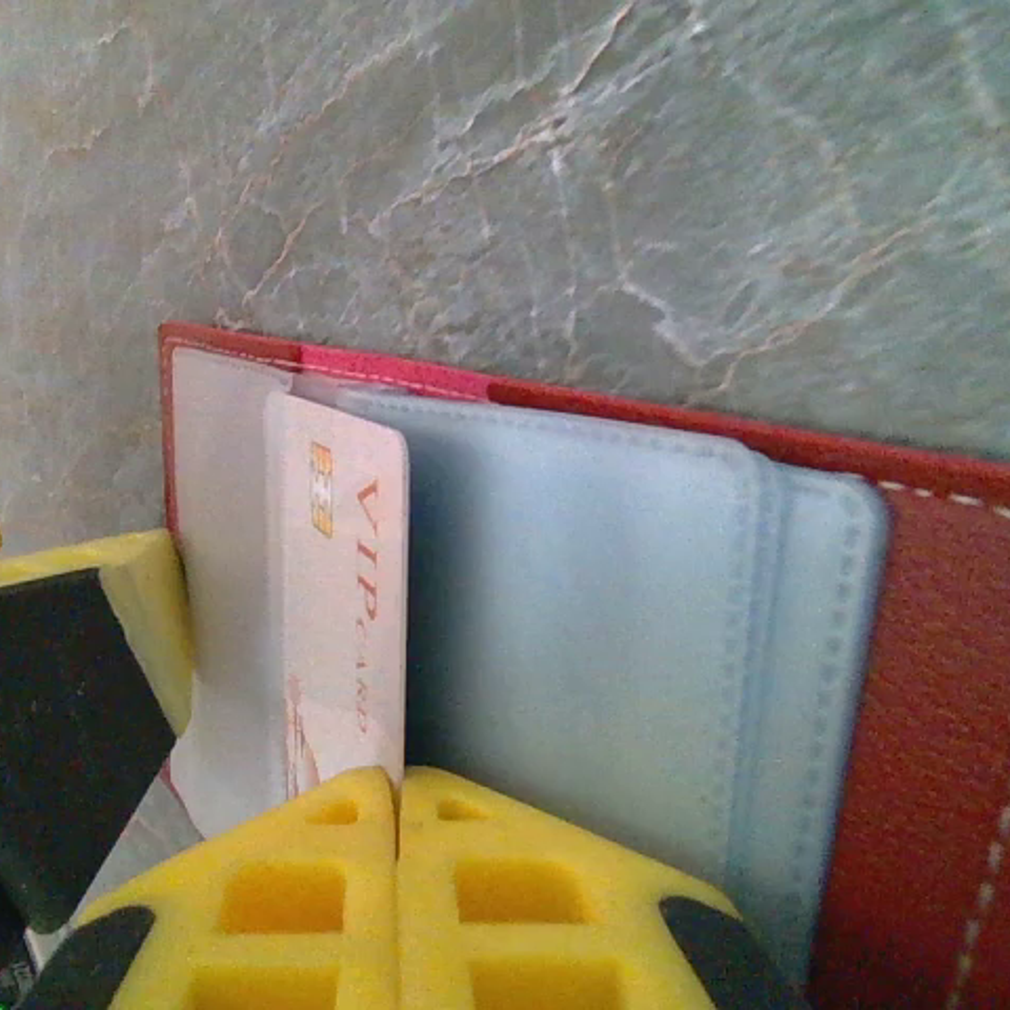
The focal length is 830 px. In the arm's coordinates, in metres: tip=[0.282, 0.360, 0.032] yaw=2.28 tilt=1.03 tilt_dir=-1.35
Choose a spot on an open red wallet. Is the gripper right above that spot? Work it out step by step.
Open red wallet: pixel (958, 697)
Where the gripper would land: (499, 779)
Gap right in the image ≈ 0.051 m
Gap up in the image ≈ 0.023 m
Image right, in the arm's axes = (cos(yaw), sin(yaw)) = (cos(2.28), sin(2.28)) = (-0.651, 0.759)
Image up, in the arm's axes = (-sin(yaw), cos(yaw)) = (-0.759, -0.651)
Move = gap right * image right + gap up * image up = 0.051 * (-0.651, 0.759) + 0.023 * (-0.759, -0.651) = (-0.051, 0.024) m
Goal = tip + move = (0.282, 0.360) + (-0.051, 0.024) = (0.231, 0.384) m
Distance to move = sqrt((-0.051)^2 + 0.024^2) = 0.056 m
Lined up (within 0.02 m)? 0.056 >= 0.02, so no
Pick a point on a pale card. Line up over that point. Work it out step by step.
Pale card: pixel (344, 579)
Where the gripper would land: (499, 779)
Gap right in the image ≈ -0.012 m
Gap up in the image ≈ 0.025 m
Image right, in the arm's axes = (cos(yaw), sin(yaw)) = (cos(2.28), sin(2.28)) = (-0.651, 0.759)
Image up, in the arm's axes = (-sin(yaw), cos(yaw)) = (-0.759, -0.651)
Move = gap right * image right + gap up * image up = -0.012 * (-0.651, 0.759) + 0.025 * (-0.759, -0.651) = (-0.011, -0.025) m
Goal = tip + move = (0.282, 0.360) + (-0.011, -0.025) = (0.271, 0.335) m
Distance to move = sqrt((-0.011)^2 + (-0.025)^2) = 0.027 m
Lined up to begin with (within 0.02 m)? 0.027 >= 0.02, so no
